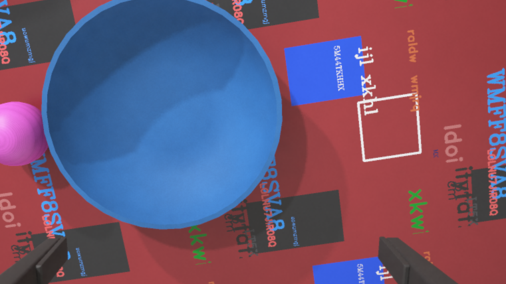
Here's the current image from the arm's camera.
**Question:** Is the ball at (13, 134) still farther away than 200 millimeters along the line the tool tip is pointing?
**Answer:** No.

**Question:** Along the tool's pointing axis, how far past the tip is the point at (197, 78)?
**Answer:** Estimated 126 millimeters.

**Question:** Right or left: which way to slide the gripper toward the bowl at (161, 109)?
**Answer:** Pretty sure it's left.

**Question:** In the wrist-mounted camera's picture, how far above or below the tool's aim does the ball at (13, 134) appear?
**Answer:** Roughly 21 millimeters up.

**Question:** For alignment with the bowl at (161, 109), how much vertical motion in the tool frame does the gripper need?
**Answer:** Shift 31 millimeters up to line up.

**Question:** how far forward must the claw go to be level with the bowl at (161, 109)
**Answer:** 126 millimeters ahead.

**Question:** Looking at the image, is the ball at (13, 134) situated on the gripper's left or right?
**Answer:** Left, that's it.

